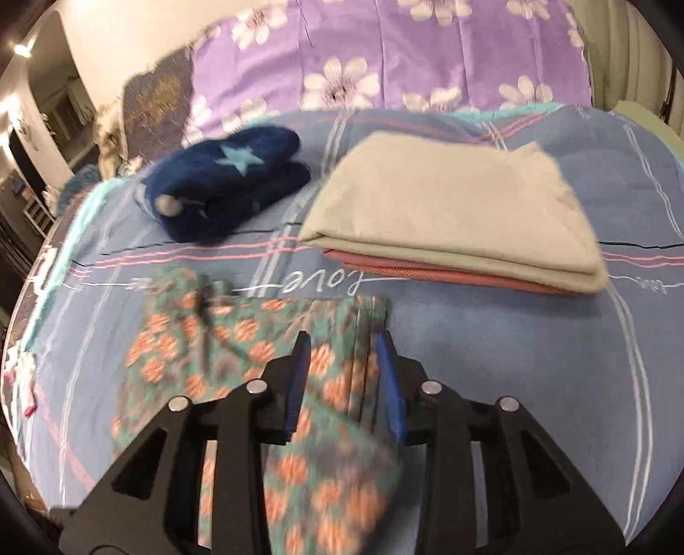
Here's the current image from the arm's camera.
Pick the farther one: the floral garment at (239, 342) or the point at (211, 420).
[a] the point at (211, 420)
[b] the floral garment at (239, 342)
b
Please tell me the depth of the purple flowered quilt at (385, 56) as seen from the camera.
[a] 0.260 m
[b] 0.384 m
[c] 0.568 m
c
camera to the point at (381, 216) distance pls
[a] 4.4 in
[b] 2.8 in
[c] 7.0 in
c
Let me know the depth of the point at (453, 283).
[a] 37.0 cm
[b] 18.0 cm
b
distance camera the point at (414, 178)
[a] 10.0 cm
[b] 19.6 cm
b
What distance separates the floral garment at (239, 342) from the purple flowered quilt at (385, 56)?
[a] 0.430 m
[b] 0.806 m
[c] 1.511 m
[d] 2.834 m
b
